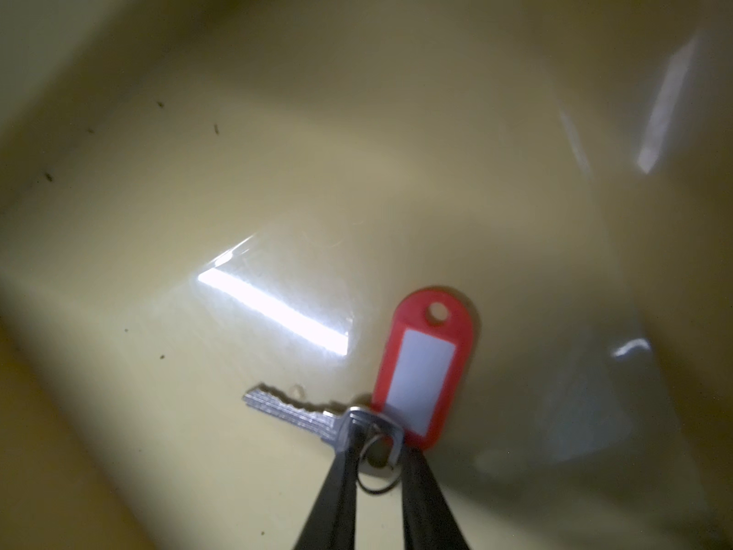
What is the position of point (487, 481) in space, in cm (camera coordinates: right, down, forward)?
(3.8, 6.1, 9.5)

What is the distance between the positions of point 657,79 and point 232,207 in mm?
108

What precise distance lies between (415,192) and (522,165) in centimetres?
2.7

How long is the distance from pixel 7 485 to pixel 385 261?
0.448 ft

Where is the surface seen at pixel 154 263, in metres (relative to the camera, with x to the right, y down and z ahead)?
(-0.067, -0.003, 0.099)

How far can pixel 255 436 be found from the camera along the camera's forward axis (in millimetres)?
108

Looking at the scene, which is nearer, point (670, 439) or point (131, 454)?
point (670, 439)

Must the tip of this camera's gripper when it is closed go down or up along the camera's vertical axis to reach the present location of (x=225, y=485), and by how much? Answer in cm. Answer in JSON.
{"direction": "down", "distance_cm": 2.1}

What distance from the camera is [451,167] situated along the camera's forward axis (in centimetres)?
7.9

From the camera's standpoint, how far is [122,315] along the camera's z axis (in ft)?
0.347

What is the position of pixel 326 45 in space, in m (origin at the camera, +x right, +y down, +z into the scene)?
(-0.009, -0.051, 0.075)

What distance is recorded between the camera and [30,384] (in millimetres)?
110

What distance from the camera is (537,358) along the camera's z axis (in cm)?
8.6

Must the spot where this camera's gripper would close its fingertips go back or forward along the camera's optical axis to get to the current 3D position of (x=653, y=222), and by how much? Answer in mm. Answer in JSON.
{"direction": "back", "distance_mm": 19}

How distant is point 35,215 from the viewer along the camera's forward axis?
10.3 centimetres

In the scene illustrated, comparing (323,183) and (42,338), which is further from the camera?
(42,338)

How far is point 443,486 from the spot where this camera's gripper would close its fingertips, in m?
0.026

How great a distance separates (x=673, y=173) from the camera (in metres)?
0.071

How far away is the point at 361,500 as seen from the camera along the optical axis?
4.15 inches

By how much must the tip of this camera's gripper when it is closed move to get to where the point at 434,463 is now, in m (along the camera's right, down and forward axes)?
(0.020, 0.003, 0.004)

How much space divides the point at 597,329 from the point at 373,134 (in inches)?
2.98

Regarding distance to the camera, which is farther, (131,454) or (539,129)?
(131,454)

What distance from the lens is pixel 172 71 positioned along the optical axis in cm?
8.3

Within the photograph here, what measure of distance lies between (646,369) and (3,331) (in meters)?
0.204
